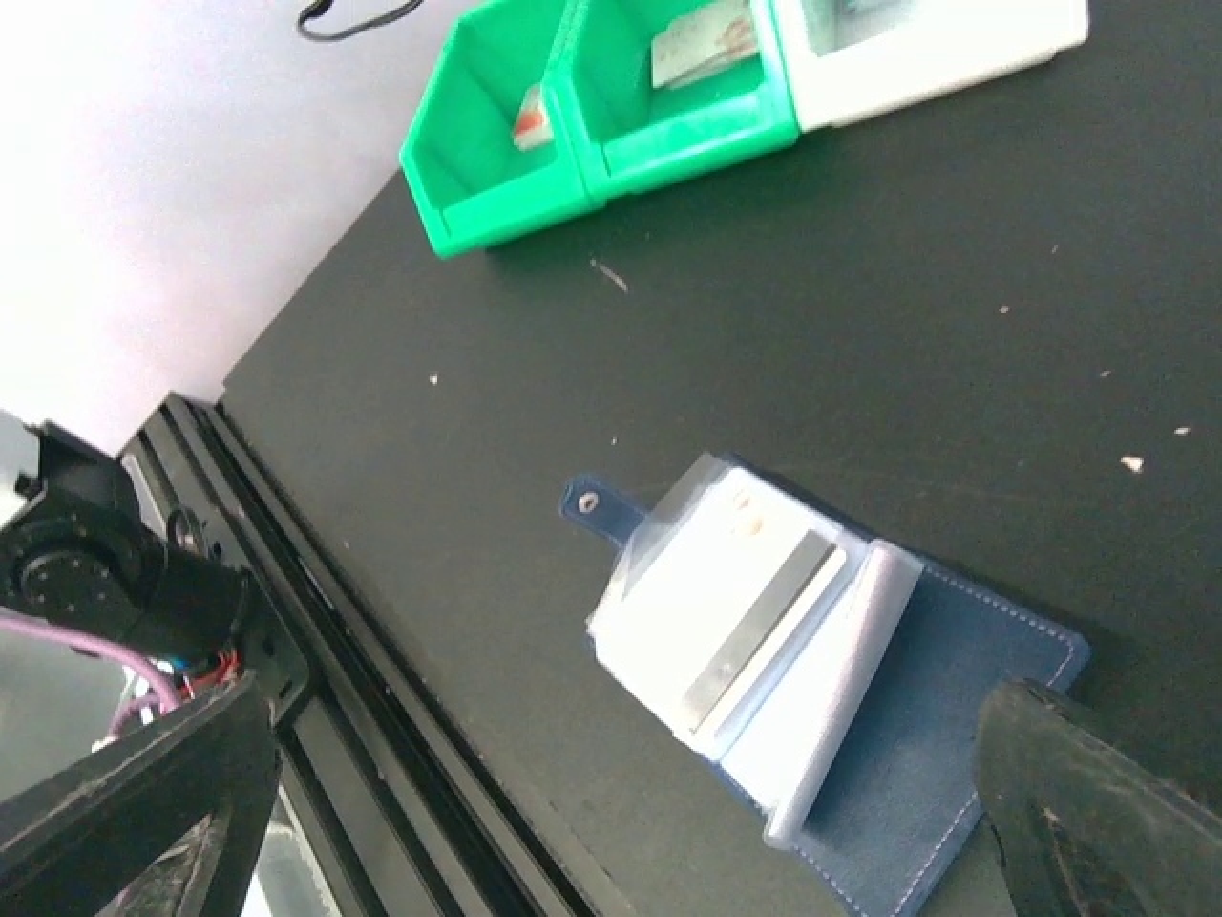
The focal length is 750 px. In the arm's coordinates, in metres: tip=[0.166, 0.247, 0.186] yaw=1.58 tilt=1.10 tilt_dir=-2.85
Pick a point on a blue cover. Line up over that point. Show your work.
Blue cover: at (892, 816)
Going straight down, the gripper lands at: (896, 846)
Offset right in the image ≈ 0.000 m
Offset up in the image ≈ 0.008 m
Image right, in the arm's axes = (cos(yaw), sin(yaw)) = (cos(1.58), sin(1.58)) = (-0.009, 1.000)
Image up, in the arm's axes = (-sin(yaw), cos(yaw)) = (-1.000, -0.009)
Move = offset right × image right + offset up × image up = 0.000 × (-0.009, 1.000) + 0.008 × (-1.000, -0.009) = (-0.008, 0.000) m
New position = tip + move = (0.166, 0.247) + (-0.008, 0.000) = (0.158, 0.247) m
Distance to move = √((-0.008)² + 0.000²) = 0.008 m
Already lined up (within 0.02 m)? 0.008 < 0.02, so yes
